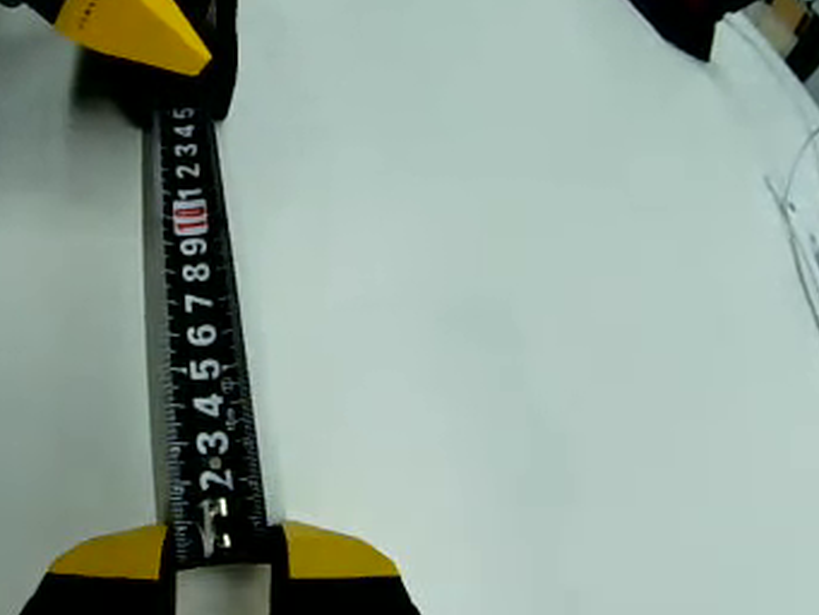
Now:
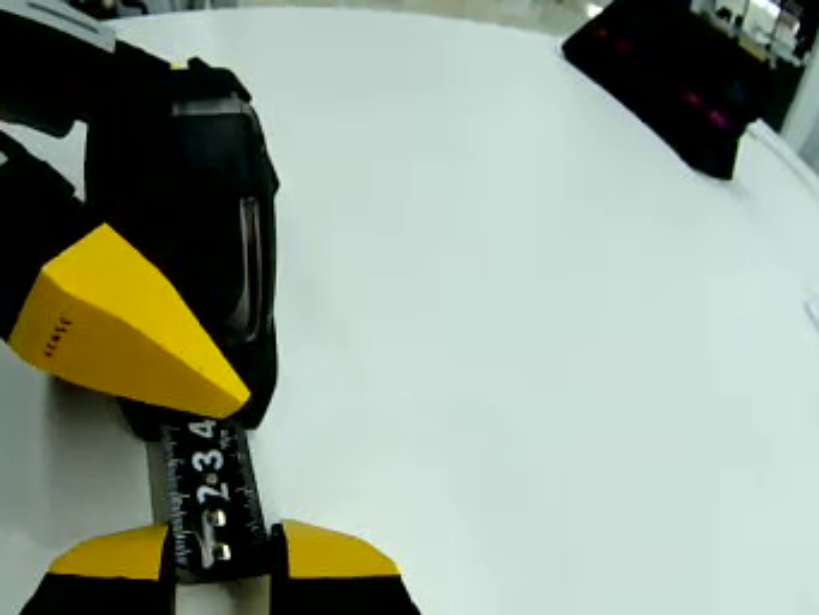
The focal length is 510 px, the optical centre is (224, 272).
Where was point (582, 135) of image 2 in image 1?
out of view
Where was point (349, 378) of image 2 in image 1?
[305, 106]
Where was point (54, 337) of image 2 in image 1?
[86, 11]
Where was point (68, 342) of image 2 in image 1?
[95, 14]
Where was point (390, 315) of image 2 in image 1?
[344, 72]
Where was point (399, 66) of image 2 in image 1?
out of view
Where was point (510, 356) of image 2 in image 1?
[444, 114]
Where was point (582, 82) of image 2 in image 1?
out of view
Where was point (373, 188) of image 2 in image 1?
out of view
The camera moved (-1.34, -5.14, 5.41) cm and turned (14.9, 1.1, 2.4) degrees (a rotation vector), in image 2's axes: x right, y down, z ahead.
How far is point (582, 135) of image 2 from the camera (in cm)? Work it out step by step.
Match in image 1: out of view, so can't triangulate
Depth ≈ 29.6 cm
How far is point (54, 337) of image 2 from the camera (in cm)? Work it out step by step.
Match in image 1: (86, 11)
Lens distortion: too large to triangulate
Depth ≈ 10.1 cm
